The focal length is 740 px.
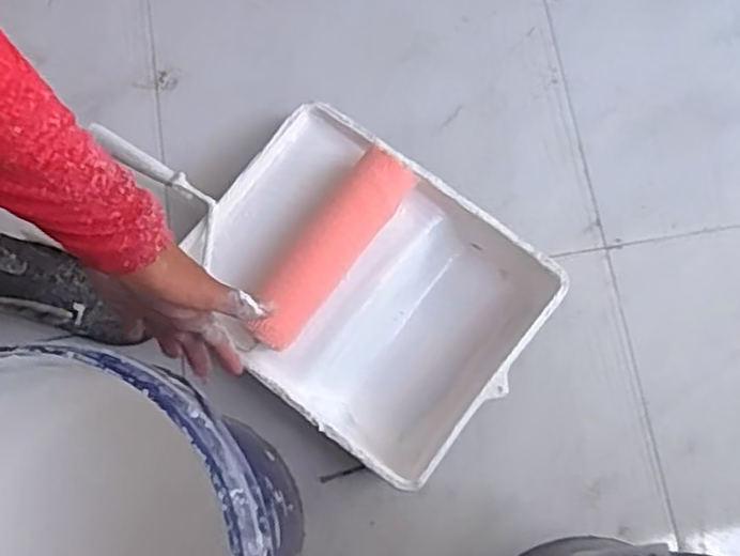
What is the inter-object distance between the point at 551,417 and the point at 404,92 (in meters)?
0.431

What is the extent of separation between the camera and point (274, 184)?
818 mm

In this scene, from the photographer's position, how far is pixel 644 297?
838 millimetres

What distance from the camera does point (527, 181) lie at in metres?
0.879

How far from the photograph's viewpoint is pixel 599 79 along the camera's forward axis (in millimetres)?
904

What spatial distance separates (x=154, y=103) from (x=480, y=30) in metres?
0.421

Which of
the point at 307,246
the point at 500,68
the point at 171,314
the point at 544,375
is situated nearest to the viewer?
the point at 171,314

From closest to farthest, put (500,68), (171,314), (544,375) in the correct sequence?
(171,314) < (544,375) < (500,68)

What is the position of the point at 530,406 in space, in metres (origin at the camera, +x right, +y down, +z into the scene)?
(0.181, 0.145, 0.827)

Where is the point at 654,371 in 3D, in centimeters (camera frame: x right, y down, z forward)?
(31.8, 10.4, 82.2)

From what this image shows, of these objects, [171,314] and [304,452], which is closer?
[171,314]

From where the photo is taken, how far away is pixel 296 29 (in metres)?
0.955

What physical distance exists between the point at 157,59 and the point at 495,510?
68.2 cm

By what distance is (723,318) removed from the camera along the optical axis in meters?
0.823

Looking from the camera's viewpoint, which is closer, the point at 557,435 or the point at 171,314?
the point at 171,314

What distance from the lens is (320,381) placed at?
2.562 feet

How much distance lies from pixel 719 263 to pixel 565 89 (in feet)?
0.905

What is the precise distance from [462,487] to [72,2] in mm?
789

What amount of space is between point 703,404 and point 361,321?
0.385 metres

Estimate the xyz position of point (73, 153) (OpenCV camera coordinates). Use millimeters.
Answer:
(-170, -71, 423)

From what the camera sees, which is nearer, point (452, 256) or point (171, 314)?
point (171, 314)

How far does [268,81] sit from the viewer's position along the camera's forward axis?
0.944 m

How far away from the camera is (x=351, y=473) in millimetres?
809
